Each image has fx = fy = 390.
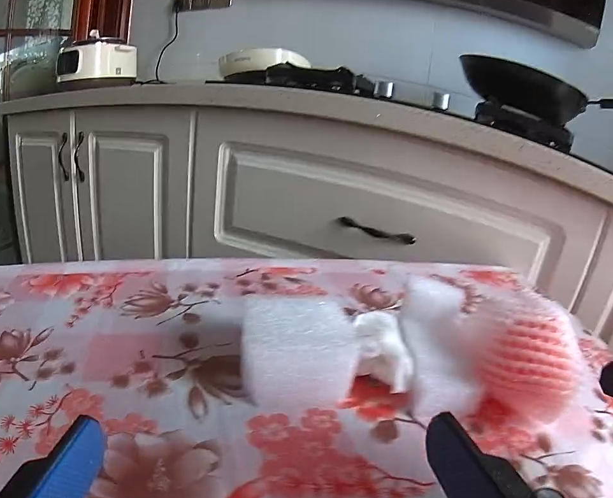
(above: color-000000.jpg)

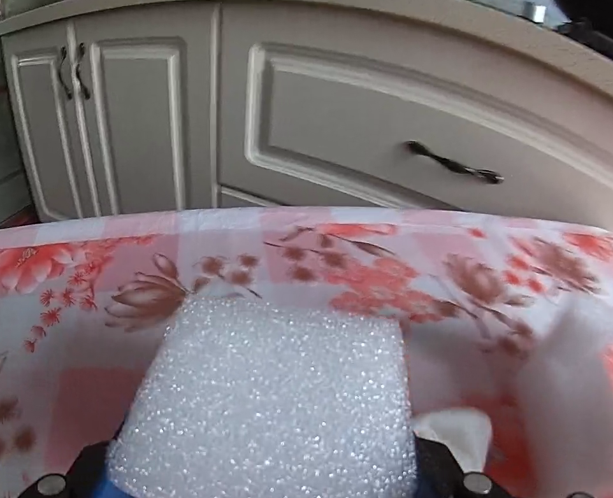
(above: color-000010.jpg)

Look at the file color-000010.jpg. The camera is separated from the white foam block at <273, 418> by 88 mm.
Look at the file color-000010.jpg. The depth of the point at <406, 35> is 420 mm.
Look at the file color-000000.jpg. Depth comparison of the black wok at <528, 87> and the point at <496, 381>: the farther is the black wok at <528, 87>.
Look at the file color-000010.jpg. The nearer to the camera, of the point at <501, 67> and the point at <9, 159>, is the point at <501, 67>.
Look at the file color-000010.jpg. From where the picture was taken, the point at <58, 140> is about 819 mm away.
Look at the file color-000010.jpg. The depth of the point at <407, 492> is 78 mm.
